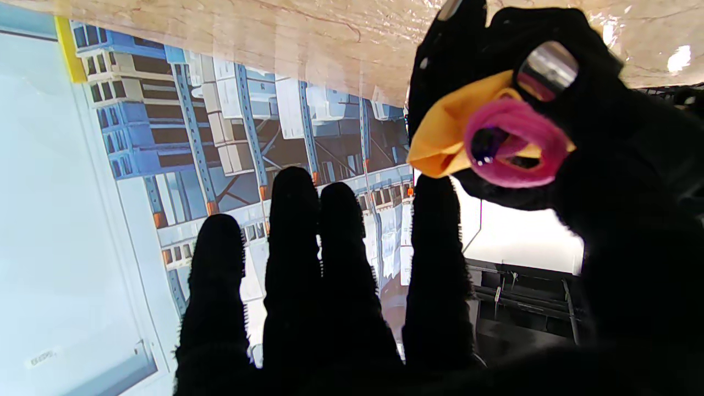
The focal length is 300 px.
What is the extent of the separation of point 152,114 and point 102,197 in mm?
116

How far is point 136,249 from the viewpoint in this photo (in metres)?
0.356

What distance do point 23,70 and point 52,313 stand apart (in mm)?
240

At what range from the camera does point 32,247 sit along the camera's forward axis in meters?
0.286

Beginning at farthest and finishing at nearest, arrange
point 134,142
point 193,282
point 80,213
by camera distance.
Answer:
point 134,142
point 80,213
point 193,282

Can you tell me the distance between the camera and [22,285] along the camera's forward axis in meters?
0.279

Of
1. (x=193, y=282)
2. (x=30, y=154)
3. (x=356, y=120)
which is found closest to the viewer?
(x=193, y=282)

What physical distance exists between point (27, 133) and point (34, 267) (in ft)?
0.426

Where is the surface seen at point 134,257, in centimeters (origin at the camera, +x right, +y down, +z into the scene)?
(-25.8, 7.1, 35.4)

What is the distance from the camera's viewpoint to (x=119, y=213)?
0.342 m

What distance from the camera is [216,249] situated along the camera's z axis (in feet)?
0.344

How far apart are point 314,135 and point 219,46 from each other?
0.886 ft

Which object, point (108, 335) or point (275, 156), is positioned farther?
point (275, 156)

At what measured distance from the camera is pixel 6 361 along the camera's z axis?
269mm

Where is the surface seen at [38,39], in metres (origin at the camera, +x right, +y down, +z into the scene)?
(-0.312, -0.157, 0.292)

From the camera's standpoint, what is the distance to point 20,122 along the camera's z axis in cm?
28.1

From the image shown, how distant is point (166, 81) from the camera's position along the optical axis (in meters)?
0.393

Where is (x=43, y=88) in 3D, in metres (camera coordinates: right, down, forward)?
(-0.308, -0.109, 0.294)

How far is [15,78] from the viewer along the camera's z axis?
278mm

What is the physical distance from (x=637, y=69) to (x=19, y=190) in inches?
34.25

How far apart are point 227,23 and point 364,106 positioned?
1.757ft

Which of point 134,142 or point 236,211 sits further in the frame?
point 236,211
